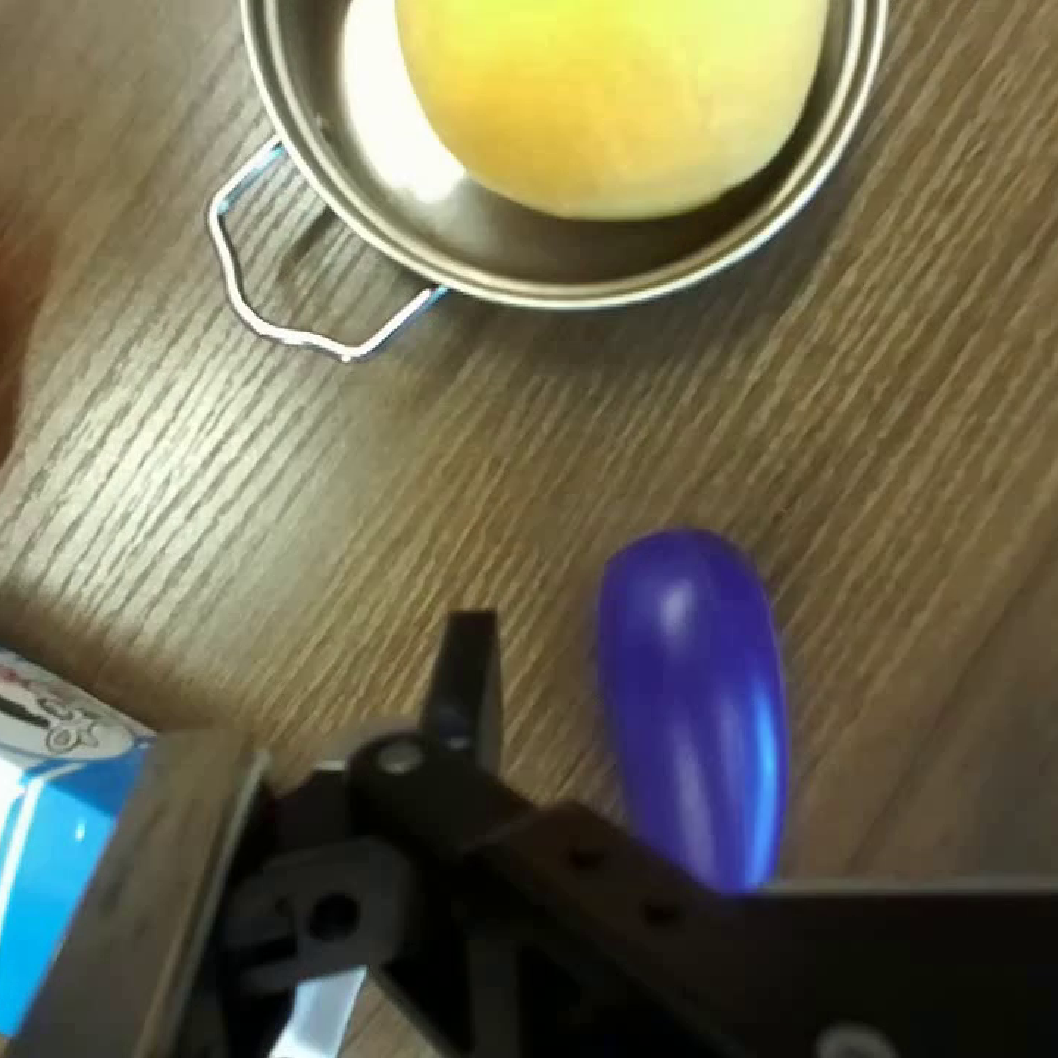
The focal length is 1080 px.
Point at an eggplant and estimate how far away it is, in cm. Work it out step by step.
Position in the image: (692, 706)
Edge pixels: (602, 722), (786, 701)
Span in the image = sqrt((786 - 602)^2 + (722 - 701)^2) = 185 px
Physical span: about 3.4 cm
Distance = focal length * physical span / span in the image = 1080 * 3.4 / 185 = 19.8 cm
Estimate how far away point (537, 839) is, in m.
0.094
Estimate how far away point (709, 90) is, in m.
0.148
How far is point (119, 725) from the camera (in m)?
0.195
